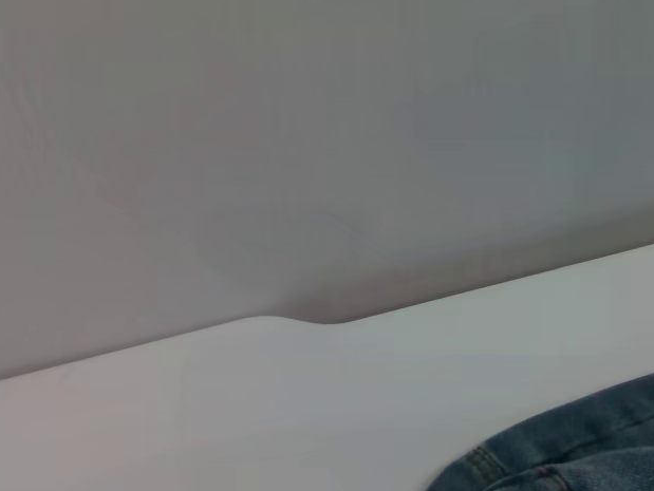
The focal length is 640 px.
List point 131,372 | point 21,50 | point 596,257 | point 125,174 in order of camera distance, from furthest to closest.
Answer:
1. point 596,257
2. point 131,372
3. point 125,174
4. point 21,50

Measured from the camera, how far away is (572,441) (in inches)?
13.26

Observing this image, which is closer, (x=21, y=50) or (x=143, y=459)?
(x=21, y=50)

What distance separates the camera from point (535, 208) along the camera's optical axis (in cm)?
42.5

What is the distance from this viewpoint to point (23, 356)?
1.289ft

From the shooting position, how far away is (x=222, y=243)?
1.220 feet

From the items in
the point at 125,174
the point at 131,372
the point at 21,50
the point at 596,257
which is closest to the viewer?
the point at 21,50

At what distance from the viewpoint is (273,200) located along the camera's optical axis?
0.360m

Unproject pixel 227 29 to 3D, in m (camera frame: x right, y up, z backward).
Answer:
(-0.044, 0.096, -0.288)

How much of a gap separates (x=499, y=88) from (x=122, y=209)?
0.211 metres

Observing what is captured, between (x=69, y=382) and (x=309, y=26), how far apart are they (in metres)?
0.254

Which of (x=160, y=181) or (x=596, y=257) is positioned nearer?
(x=160, y=181)

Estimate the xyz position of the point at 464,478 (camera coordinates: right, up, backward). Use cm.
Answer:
(6.9, -11.7, -32.4)

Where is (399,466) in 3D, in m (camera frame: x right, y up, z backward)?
(0.038, -0.115, -0.335)

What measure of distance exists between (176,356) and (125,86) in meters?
0.177

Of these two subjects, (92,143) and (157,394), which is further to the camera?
(157,394)

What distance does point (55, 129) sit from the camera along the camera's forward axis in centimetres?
29.9

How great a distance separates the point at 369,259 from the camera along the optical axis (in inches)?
16.32

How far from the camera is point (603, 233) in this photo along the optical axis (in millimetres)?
464

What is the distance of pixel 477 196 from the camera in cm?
40.4

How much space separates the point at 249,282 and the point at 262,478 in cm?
11.8

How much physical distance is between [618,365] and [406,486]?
144 millimetres

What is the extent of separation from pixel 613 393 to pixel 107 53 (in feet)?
1.012
